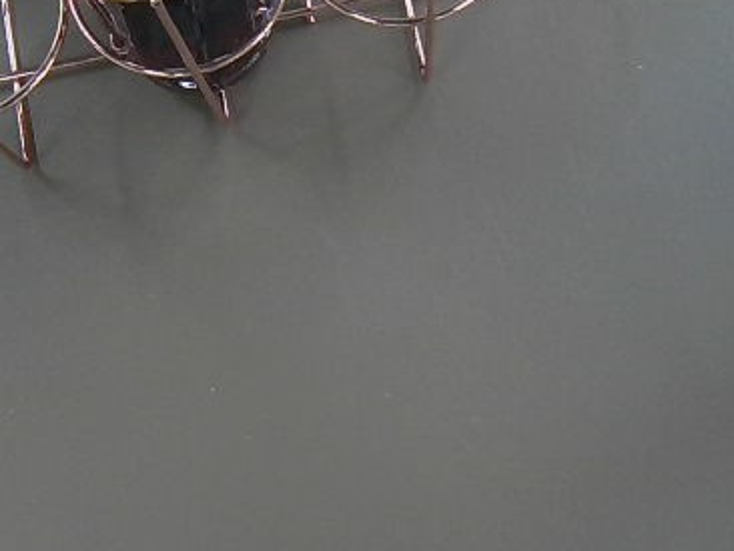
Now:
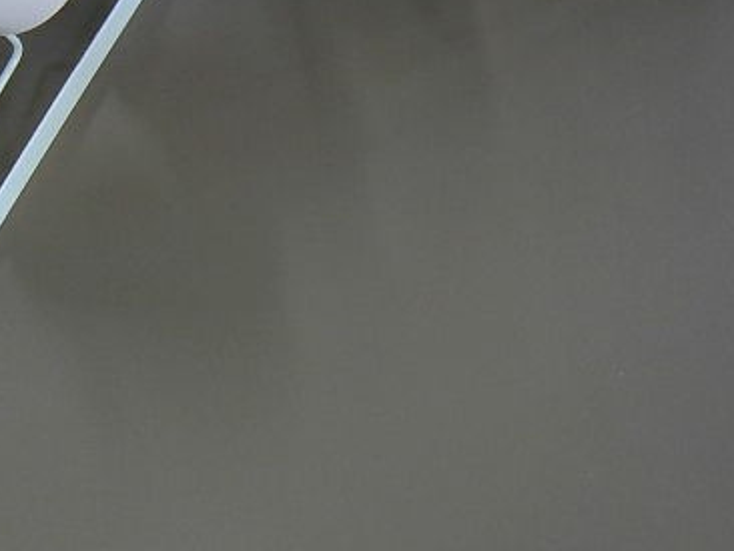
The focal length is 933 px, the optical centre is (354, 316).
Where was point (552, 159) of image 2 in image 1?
out of view
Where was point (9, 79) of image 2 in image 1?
out of view
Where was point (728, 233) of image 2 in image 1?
[98, 468]
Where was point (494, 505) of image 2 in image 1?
out of view
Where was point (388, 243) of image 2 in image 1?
out of view
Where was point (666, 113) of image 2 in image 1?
[52, 352]
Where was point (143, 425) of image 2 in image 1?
out of view
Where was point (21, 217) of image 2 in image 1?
out of view
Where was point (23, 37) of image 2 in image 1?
out of view
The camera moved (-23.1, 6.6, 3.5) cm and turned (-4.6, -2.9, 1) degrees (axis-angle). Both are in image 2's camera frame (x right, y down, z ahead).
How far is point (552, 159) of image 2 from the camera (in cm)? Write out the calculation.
Match in image 1: out of view, so can't triangulate
Depth by eye ≈ 37.2 cm
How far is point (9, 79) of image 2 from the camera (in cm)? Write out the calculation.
Match in image 1: out of view, so can't triangulate
Depth by eye ≈ 39.3 cm
